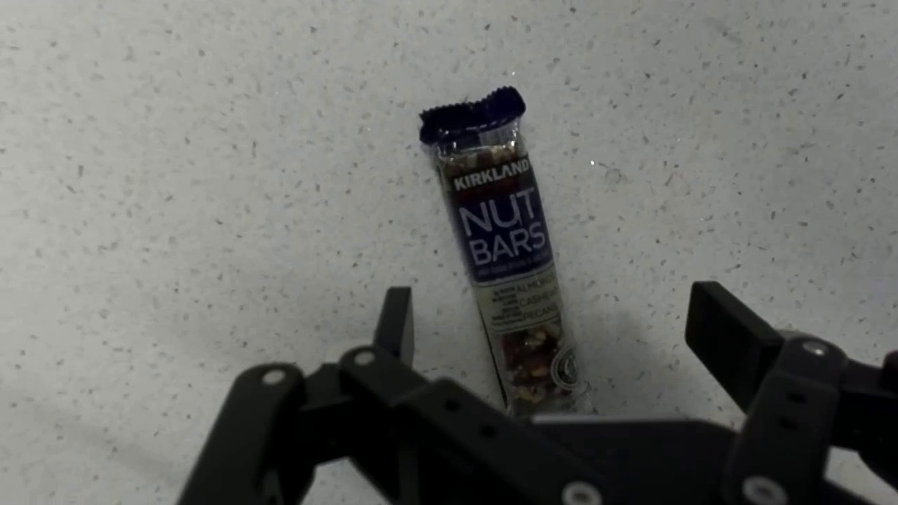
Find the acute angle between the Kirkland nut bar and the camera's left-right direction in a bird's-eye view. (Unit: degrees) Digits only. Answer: 77
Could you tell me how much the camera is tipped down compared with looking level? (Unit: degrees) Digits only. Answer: 77
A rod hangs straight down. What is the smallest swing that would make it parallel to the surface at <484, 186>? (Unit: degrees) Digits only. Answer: 83
